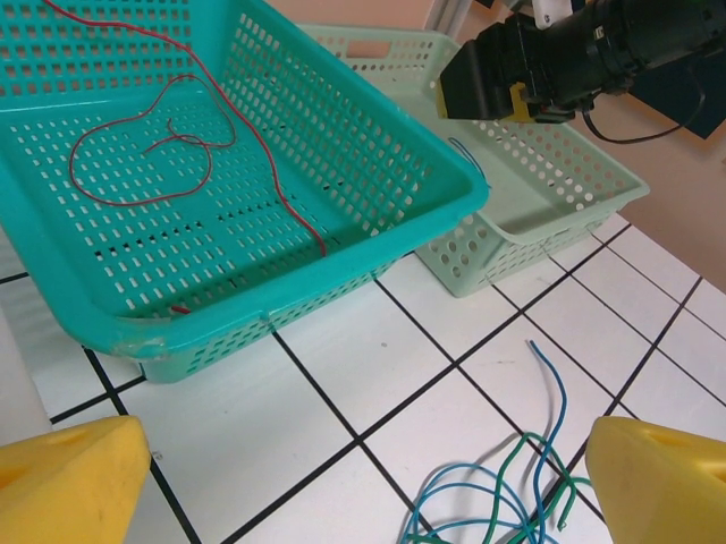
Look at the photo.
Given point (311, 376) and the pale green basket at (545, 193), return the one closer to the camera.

point (311, 376)

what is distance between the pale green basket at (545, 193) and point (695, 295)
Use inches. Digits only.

8

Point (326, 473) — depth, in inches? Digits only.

10

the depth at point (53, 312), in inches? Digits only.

6

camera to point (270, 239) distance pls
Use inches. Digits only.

14

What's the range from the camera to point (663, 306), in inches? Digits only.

18

